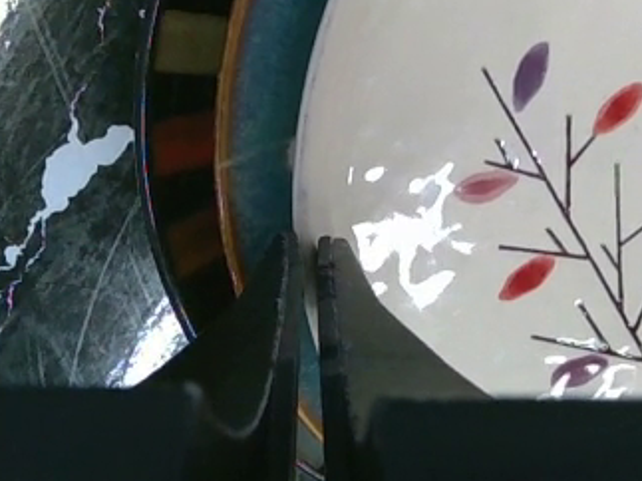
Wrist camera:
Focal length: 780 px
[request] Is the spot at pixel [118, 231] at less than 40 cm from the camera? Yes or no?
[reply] yes
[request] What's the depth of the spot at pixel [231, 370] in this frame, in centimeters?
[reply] around 8.3 cm
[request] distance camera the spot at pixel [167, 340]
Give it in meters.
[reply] around 0.201 m
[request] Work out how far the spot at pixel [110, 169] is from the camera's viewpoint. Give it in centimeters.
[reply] around 18.1 cm
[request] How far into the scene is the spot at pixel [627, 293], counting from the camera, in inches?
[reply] around 7.2 in
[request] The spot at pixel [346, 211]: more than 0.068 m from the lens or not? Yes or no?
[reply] yes
